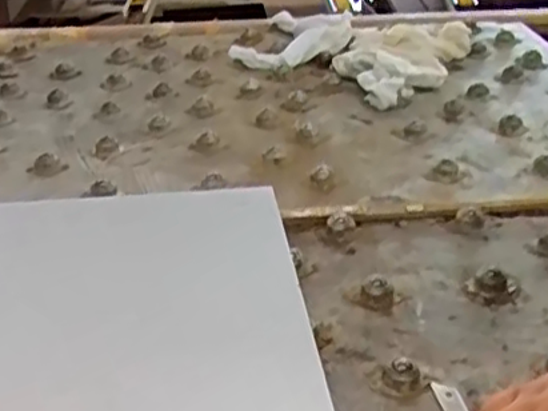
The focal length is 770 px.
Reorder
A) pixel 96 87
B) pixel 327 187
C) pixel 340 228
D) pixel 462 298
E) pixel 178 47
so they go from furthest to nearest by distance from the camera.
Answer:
1. pixel 178 47
2. pixel 96 87
3. pixel 327 187
4. pixel 340 228
5. pixel 462 298

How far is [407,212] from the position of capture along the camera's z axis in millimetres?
748

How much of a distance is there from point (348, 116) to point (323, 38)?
0.180 m

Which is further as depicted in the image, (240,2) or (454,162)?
(240,2)

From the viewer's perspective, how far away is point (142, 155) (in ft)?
2.792

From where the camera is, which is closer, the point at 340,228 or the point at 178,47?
the point at 340,228

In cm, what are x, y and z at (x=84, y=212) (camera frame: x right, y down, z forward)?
(-17.3, 0.7, 69.4)

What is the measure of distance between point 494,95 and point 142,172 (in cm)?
46.5

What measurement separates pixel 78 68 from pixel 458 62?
52.3cm

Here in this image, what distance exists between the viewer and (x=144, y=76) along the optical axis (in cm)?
103.1

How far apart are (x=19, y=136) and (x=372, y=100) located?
0.427m

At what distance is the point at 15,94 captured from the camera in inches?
39.32

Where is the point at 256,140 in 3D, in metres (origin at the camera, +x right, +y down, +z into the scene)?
(-0.020, -0.074, 0.873)

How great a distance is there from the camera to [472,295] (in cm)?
64.9

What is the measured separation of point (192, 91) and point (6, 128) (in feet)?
0.794

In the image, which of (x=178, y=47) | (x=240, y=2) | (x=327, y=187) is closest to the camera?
(x=327, y=187)

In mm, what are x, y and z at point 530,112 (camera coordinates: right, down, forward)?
(305, -111, 932)

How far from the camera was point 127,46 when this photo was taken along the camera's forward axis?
1090 millimetres

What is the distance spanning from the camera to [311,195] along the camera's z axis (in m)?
0.789

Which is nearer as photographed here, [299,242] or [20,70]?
[299,242]

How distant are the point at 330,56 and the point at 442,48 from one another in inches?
6.01

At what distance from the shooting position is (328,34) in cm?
105.9

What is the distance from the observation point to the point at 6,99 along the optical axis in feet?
3.244
